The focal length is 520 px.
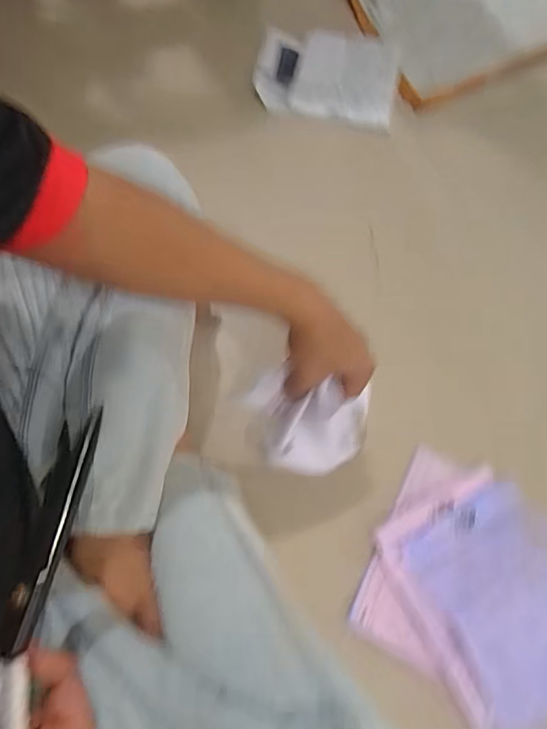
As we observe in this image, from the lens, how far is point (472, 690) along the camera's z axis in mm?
499

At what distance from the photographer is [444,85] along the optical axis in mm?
883

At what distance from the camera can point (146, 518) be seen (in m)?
0.466

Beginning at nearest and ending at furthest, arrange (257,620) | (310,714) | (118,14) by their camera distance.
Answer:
(310,714), (257,620), (118,14)

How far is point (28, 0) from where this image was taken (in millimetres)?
817

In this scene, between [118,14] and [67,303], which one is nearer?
[67,303]

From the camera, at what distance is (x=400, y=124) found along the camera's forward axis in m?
0.816

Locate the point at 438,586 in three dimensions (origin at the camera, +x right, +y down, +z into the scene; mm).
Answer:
(162, 217, 539)

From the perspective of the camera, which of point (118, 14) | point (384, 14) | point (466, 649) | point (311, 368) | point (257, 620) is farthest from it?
point (384, 14)

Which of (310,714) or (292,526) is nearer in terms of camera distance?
(310,714)

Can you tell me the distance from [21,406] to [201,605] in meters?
0.221

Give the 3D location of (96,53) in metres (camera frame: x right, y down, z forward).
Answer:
(-0.299, -0.525, 0.842)

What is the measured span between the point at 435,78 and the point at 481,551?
0.761 meters

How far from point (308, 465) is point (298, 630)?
15.2cm

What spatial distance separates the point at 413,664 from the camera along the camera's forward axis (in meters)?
0.513

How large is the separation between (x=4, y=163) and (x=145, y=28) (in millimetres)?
728

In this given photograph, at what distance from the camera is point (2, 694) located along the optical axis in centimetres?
30.0

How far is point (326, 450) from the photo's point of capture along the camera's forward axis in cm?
51.6

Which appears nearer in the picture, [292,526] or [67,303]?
[67,303]

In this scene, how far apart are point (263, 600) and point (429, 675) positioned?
194mm

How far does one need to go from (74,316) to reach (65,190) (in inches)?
6.44

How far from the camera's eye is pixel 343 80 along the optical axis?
0.869 metres

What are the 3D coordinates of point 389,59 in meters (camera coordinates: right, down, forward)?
(0.200, -0.531, 0.885)
